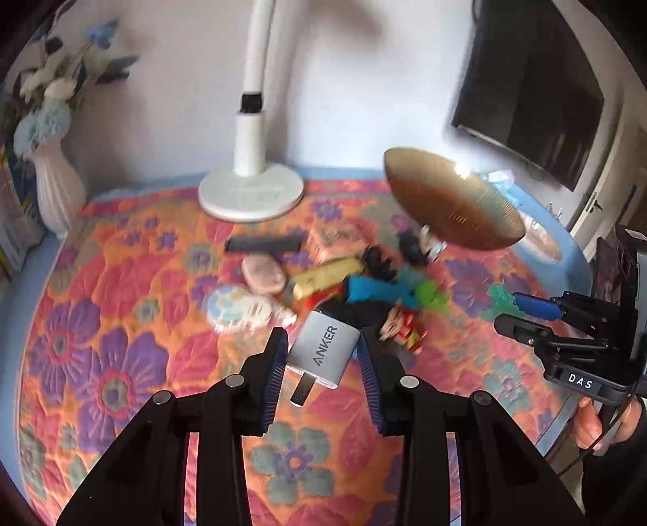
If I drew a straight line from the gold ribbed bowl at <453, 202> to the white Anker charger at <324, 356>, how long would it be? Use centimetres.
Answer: 46.3 cm
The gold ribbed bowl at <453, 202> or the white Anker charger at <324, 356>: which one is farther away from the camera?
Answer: The gold ribbed bowl
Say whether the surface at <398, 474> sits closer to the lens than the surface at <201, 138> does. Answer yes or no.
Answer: Yes
